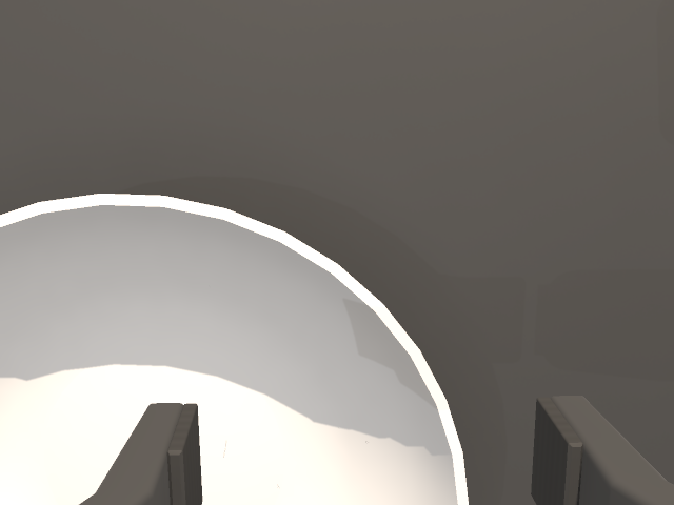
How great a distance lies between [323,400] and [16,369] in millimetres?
97

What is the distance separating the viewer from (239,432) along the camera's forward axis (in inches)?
9.88

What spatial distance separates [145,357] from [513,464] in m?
0.12

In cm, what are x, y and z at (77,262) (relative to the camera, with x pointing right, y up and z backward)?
(-7.5, -0.3, -22.4)

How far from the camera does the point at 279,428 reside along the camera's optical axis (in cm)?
25.1

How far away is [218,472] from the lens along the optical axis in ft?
0.83

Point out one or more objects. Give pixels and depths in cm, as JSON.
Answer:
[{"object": "bowl", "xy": [130, 326], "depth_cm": 24.2}]

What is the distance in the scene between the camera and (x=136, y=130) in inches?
9.21

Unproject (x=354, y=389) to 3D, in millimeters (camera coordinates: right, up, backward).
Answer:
(5, -42, -237)

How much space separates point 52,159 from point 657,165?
0.18 meters

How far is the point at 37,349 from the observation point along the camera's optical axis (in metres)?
0.24

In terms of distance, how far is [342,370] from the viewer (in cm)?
23.6

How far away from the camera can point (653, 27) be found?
0.23m

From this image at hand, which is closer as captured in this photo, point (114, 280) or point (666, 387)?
point (114, 280)

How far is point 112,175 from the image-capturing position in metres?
0.24

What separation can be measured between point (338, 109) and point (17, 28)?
9.8cm
